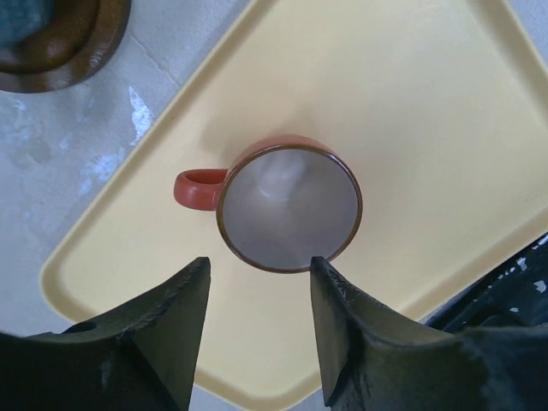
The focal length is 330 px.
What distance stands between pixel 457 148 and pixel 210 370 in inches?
9.65

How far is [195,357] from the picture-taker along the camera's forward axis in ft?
0.394

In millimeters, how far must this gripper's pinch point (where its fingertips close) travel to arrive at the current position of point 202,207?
36

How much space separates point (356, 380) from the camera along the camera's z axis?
0.227 ft

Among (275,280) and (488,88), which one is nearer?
(488,88)

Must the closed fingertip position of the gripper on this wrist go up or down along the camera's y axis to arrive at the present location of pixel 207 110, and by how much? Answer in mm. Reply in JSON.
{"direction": "up", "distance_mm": 78}

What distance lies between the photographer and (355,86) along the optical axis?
0.177m

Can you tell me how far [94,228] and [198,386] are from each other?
0.151 meters

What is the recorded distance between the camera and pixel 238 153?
191 millimetres

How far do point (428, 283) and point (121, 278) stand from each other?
217 mm

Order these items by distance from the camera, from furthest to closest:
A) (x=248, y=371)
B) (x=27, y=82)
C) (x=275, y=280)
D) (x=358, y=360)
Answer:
1. (x=248, y=371)
2. (x=275, y=280)
3. (x=27, y=82)
4. (x=358, y=360)

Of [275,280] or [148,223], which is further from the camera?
[275,280]

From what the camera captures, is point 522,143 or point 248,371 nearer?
point 522,143

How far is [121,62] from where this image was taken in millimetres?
168

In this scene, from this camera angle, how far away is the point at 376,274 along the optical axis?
0.773 feet

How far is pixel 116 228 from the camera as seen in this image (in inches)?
8.20

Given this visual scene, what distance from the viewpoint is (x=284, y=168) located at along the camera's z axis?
0.619 ft

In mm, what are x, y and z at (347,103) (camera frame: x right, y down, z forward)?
(38, -57, 181)

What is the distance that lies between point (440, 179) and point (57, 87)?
21.7 centimetres

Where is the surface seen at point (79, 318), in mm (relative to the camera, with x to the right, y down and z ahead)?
(-138, 76, 228)

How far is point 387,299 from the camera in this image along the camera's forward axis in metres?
0.247

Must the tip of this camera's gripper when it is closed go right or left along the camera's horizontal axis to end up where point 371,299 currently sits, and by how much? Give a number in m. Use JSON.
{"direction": "right", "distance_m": 0.035}

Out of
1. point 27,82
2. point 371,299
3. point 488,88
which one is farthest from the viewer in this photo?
point 488,88

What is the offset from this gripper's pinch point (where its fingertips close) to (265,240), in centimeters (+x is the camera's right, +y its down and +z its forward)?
(0.2, -0.9, 2.1)

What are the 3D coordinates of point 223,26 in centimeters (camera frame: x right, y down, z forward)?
(-2.7, -9.0, 16.3)

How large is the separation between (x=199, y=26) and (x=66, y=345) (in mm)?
160

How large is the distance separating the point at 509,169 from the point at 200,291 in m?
0.197
